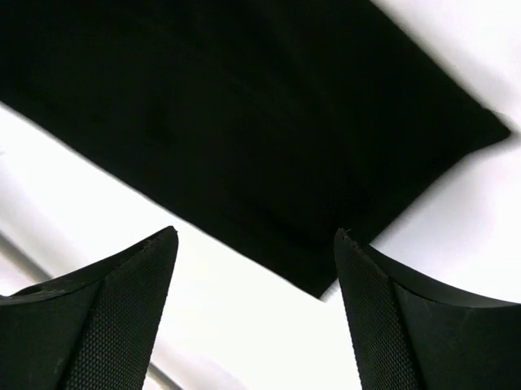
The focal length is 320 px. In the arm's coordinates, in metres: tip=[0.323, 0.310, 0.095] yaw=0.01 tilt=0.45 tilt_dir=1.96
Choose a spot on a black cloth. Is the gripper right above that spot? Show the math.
Black cloth: at (281, 123)
Going straight down, the gripper lands at: (280, 171)
Gap right in the image ≈ 0.000 m
Gap up in the image ≈ 0.033 m
Image right, in the arm's axes = (cos(yaw), sin(yaw)) = (cos(0.01), sin(0.01)) = (1.000, 0.010)
Image up, in the arm's axes = (-sin(yaw), cos(yaw)) = (-0.010, 1.000)
Move = gap right × image right + gap up × image up = 0.000 × (1.000, 0.010) + 0.033 × (-0.010, 1.000) = (0.000, 0.033) m
Target = tip + move = (0.323, 0.310) + (0.000, 0.033) = (0.323, 0.343) m
Distance to move = √(0.000² + 0.033²) = 0.033 m
Lined up (within 0.02 m)? 0.033 ≥ 0.02, so no
